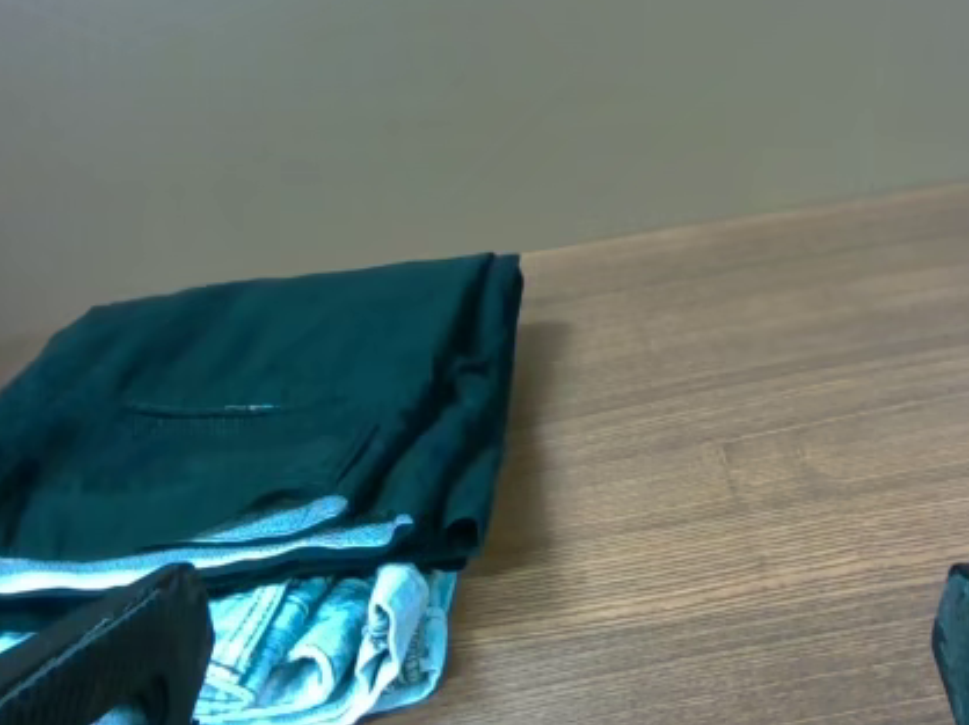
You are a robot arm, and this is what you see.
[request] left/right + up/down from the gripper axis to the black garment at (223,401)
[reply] It's 7.1 in left and 4.9 in down.
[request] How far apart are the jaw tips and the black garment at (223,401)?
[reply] Looks like 13.2 in.
